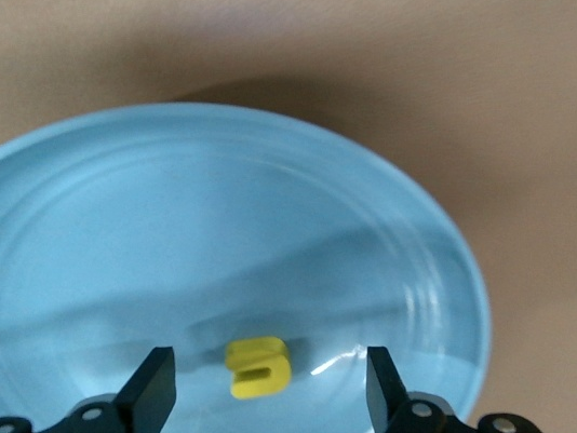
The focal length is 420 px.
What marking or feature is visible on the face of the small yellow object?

The small yellow object has a dark, narrow slot on its face.

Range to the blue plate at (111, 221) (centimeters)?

13.7 cm

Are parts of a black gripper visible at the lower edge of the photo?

Yes, on both sides.

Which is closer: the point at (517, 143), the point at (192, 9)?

the point at (192, 9)

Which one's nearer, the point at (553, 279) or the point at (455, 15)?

the point at (455, 15)

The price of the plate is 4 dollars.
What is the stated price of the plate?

The stated price of the plate is 4 dollars.

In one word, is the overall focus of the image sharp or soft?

Soft

